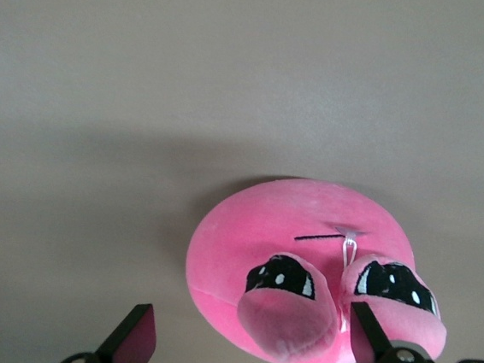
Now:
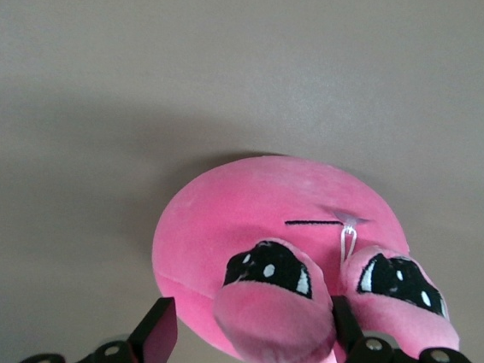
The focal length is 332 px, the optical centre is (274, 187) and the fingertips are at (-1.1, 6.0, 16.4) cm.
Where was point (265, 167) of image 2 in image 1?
[277, 191]
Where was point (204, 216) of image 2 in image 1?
[227, 237]
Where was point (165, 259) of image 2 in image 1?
[197, 275]
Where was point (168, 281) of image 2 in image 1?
[200, 294]
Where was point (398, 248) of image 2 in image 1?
[398, 254]
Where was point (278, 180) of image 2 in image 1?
[288, 202]
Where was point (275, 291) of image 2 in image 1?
[285, 295]
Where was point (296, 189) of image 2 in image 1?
[303, 208]
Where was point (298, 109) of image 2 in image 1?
[305, 135]
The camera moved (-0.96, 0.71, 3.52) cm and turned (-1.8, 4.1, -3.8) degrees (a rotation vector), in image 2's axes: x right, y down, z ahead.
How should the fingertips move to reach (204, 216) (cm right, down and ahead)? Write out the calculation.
Same point in image 1: (227, 237)
Lens distortion: small
Without the rotation = (227, 237) rotated by (1.8, -4.1, 3.8) degrees = (200, 223)
Shift in y = 223 - 216 = 7 px, too small to triangulate
Estimated depth: about 22.1 cm
Right of the camera = (x - centre x) * depth / focal length = (204 - 274) * 22.1 / 332 = -4.7 cm
Down from the camera = (y - centre y) * depth / focal length = (216 - 187) * 22.1 / 332 = 1.9 cm
Offset = (right, down, depth) - fingertips = (-4.7, 1.9, 22.1) - (-1.1, 6.0, 16.4) = (-3.6, -4.1, 5.7) cm
Is that point where the fingertips would close? no
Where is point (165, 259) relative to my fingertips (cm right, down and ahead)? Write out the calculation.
Same point in image 1: (197, 275)
Lens distortion: small
Without the rotation = (197, 275) rotated by (1.8, -4.1, 3.8) degrees = (167, 259)
Shift in x = 167 - 165 = 2 px, too small to triangulate
Estimated depth: about 22.6 cm
Right of the camera = (x - centre x) * depth / focal length = (165 - 274) * 22.6 / 332 = -7.4 cm
Down from the camera = (y - centre y) * depth / focal length = (259 - 187) * 22.6 / 332 = 4.9 cm
Offset = (right, down, depth) - fingertips = (-7.4, 4.9, 22.6) - (-1.1, 6.0, 16.4) = (-6.3, -1.1, 6.2) cm
Is that point where the fingertips would close? no
